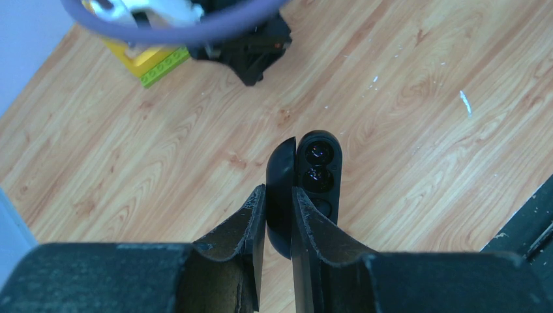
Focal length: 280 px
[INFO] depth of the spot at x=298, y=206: 11.2 cm
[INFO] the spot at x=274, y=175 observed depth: 13.6 cm
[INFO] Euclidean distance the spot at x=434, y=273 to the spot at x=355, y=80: 35.7 cm
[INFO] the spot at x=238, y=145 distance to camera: 39.0 cm
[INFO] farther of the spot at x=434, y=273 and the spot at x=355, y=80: the spot at x=355, y=80
